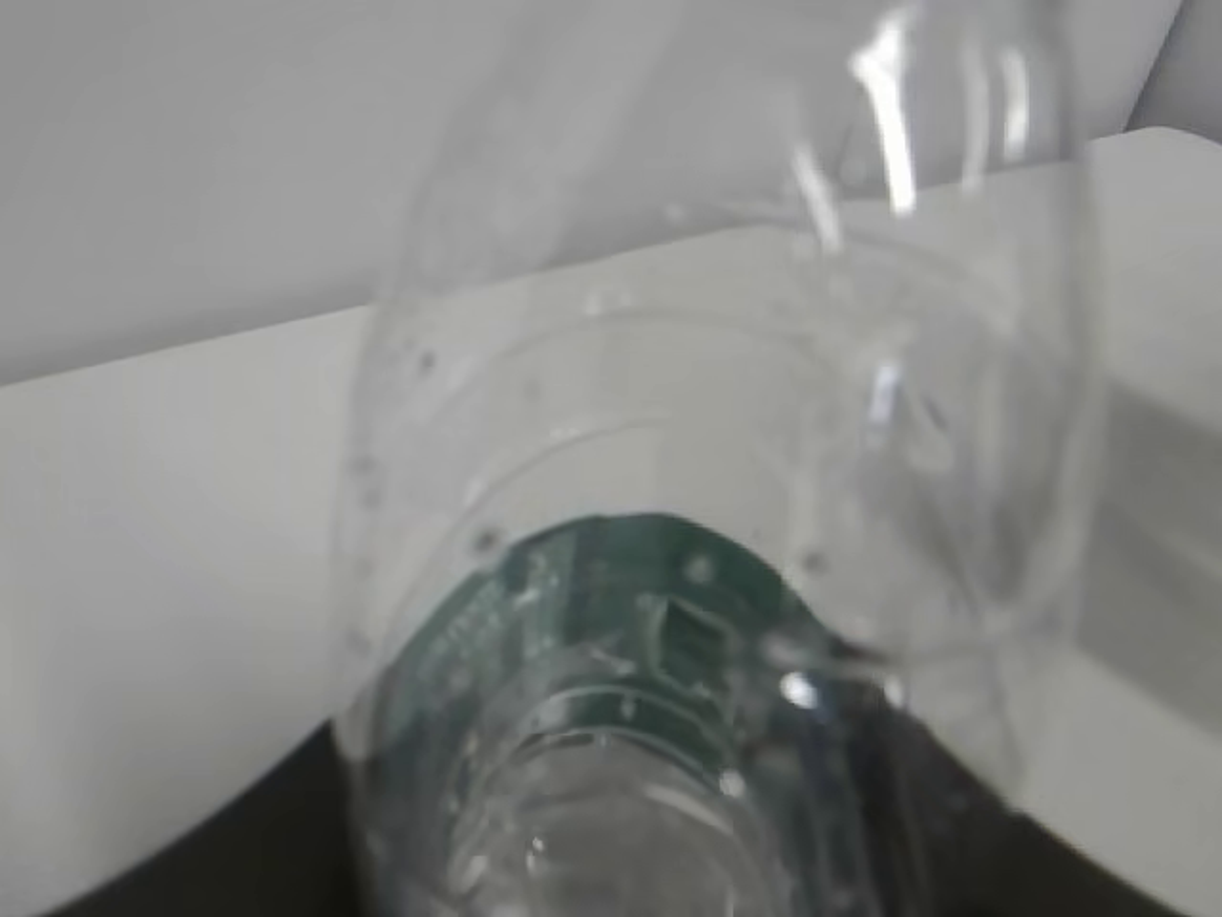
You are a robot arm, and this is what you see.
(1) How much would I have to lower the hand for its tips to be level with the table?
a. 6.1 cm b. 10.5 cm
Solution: a
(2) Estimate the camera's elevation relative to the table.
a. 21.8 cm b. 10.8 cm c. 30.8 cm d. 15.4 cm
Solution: d
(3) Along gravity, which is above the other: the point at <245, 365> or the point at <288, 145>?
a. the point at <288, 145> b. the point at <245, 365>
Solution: a
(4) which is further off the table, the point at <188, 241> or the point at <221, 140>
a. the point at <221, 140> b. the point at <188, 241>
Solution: a
